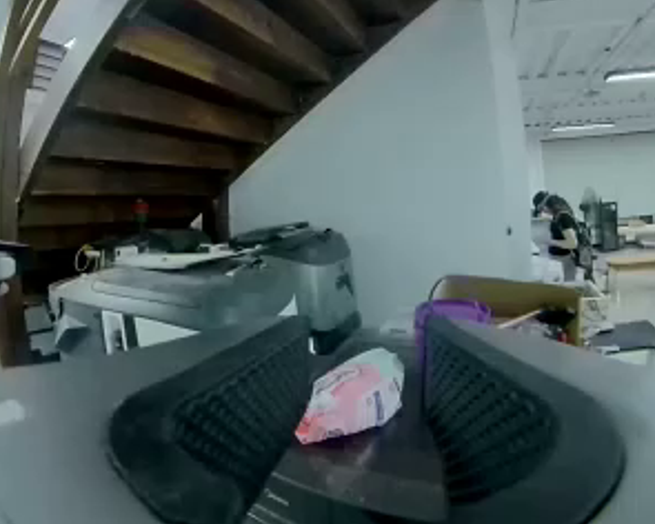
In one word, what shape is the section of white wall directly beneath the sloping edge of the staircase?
Triangular

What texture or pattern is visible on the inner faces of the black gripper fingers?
A grid-like, ridged texture

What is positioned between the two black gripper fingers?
A pink and white packet

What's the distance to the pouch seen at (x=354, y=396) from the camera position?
2.0 ft.

